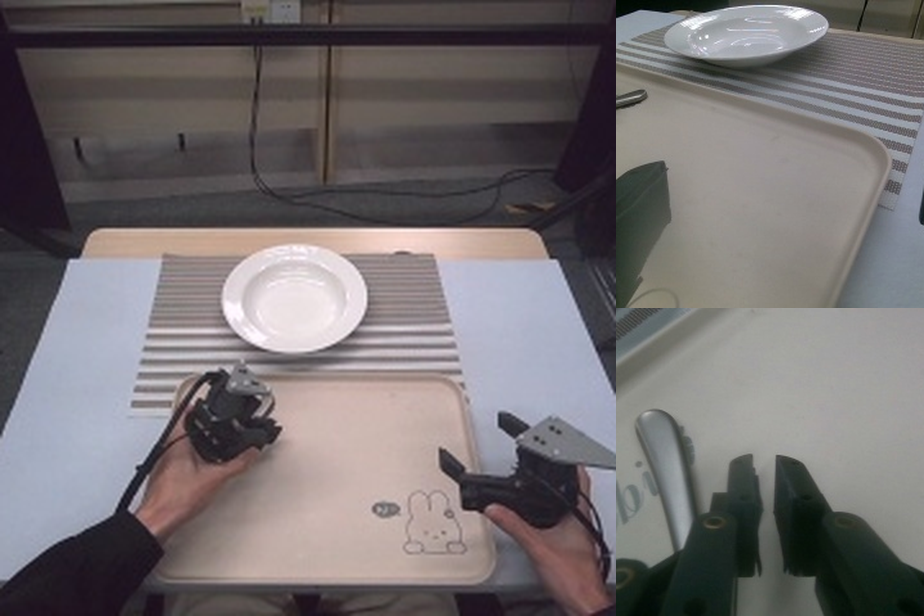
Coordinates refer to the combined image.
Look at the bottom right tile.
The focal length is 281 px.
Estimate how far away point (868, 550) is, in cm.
5.8
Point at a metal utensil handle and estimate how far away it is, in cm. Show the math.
Position in the image: (664, 472)
Edge pixels: (656, 482), (690, 472)
Size in pixels = √((690 − 656)² + (482 − 472)²) = 35 px
True size ≈ 1.5 cm
Distance = focal length × true size ÷ size in pixels = 281 × 1.5 ÷ 35 = 12.0 cm
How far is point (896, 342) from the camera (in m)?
0.160
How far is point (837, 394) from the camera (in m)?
0.144
